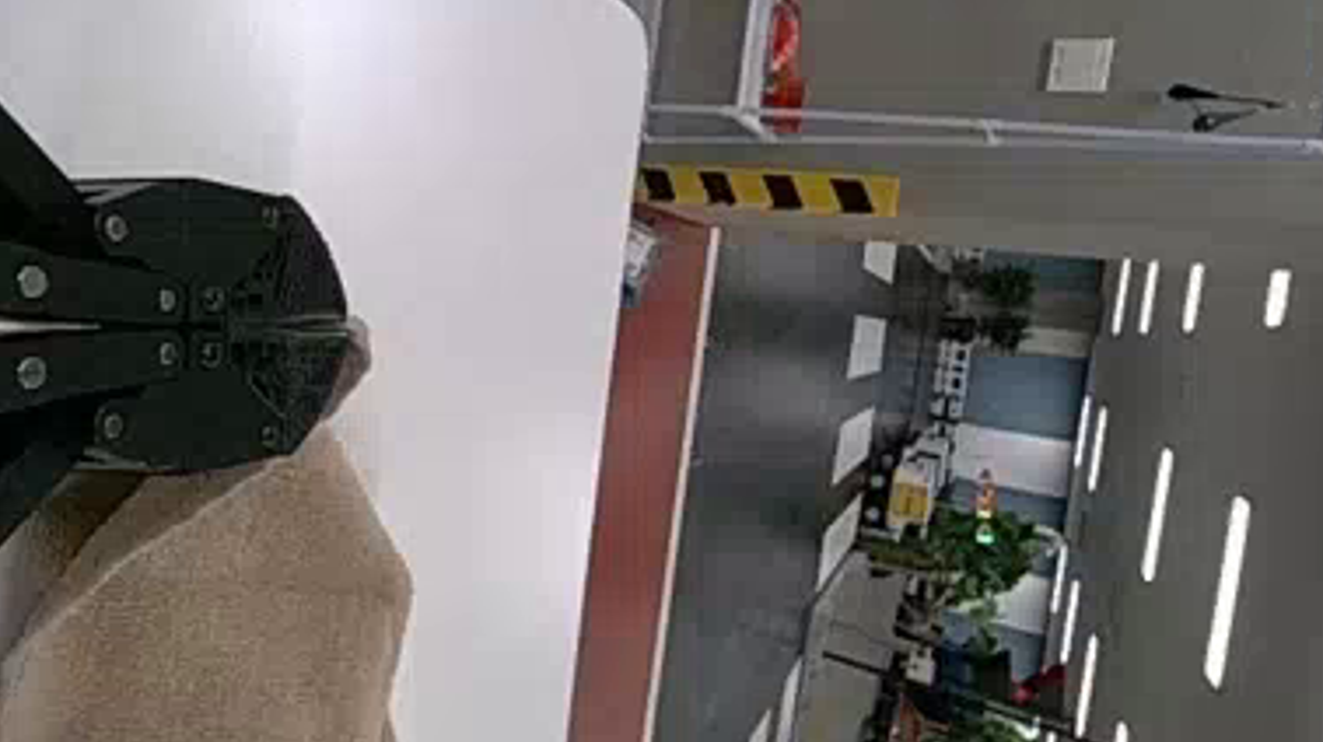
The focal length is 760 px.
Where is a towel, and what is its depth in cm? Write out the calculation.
Pixel: (225, 607)
Edge pixels: (57, 589), (411, 589)
Size in the image = 411 - 57 = 354 px
True size ≈ 12.9 cm
Depth = focal length × true size / size in the image = 760 × 12.9 / 354 = 27.7 cm
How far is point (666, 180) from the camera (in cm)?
226.5
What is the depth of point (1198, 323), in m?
6.72
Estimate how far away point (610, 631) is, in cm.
275.6
